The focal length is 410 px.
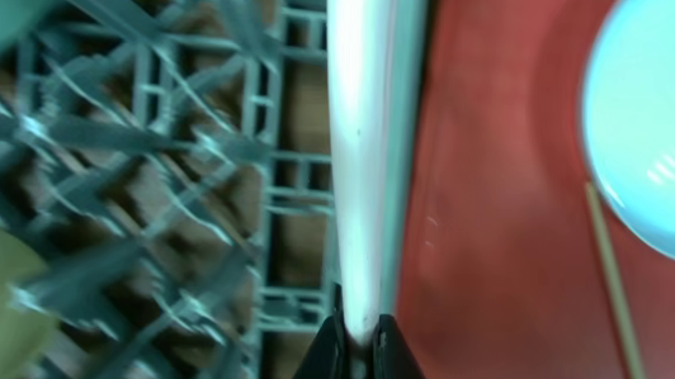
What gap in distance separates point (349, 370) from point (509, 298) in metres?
0.186

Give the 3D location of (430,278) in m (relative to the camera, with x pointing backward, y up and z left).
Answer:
(-0.235, -0.051, -0.054)

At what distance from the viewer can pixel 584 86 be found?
0.223 m

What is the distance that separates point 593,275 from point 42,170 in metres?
0.314

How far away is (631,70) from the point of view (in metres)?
0.230

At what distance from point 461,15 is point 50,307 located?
0.747ft

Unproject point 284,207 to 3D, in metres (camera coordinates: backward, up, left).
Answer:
(-0.206, -0.009, 0.026)

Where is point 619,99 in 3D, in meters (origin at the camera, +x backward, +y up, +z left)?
(-0.231, 0.053, -0.167)

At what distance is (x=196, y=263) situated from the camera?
0.738ft

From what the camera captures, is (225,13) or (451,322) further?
(451,322)

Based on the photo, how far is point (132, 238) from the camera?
0.206 m

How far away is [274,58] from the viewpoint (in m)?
0.208

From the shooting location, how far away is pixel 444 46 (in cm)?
22.5

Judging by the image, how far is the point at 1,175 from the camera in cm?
21.5

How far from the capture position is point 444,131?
229 millimetres

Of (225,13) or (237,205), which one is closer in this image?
(225,13)

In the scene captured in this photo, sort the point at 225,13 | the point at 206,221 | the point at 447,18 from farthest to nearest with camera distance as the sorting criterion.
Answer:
the point at 447,18 > the point at 206,221 > the point at 225,13

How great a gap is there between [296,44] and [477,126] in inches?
4.30

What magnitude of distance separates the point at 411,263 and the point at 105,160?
17.0 centimetres

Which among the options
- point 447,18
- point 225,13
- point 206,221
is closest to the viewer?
point 225,13

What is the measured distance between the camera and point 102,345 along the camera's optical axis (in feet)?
0.734

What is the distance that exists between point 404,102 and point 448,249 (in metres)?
0.087
